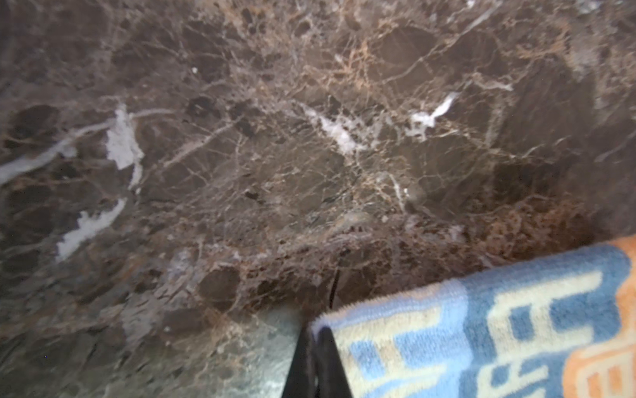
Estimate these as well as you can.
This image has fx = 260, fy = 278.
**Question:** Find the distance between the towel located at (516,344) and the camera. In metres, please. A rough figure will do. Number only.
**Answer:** 0.11

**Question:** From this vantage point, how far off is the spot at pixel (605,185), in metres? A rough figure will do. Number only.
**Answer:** 0.16

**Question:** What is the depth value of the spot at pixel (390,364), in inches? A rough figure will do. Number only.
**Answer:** 4

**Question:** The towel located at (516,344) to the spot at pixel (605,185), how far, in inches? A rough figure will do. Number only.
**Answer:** 5

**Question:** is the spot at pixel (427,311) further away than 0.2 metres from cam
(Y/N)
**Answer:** N.

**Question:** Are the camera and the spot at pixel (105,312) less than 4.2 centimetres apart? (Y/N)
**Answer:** N.

